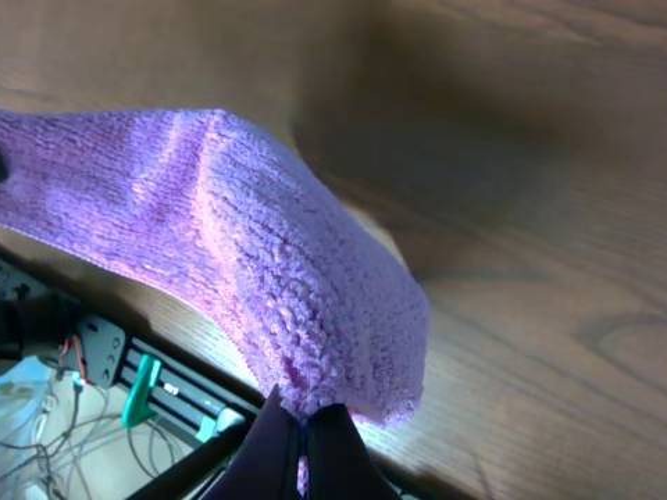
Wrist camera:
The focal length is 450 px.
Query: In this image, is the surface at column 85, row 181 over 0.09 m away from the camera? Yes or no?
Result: Yes
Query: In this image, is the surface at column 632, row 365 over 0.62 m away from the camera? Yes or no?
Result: No
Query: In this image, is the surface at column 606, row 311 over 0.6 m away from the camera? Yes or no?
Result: No
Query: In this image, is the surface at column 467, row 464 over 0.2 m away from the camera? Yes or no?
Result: Yes
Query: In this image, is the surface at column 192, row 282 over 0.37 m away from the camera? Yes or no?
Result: No
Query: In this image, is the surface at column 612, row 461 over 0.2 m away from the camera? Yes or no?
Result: Yes
